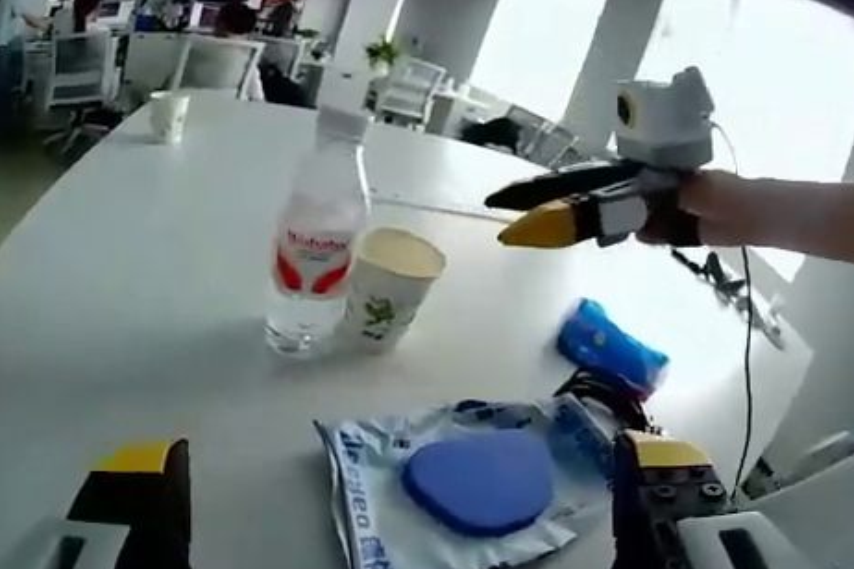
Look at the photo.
How wide do my fingers need to spread to hold the bottle? [inches] A rough figure will do.

roughly 2 in

quick check: the paper cup at pixel (x=385, y=272) or the bottle closer to cam?

Looks like the bottle.

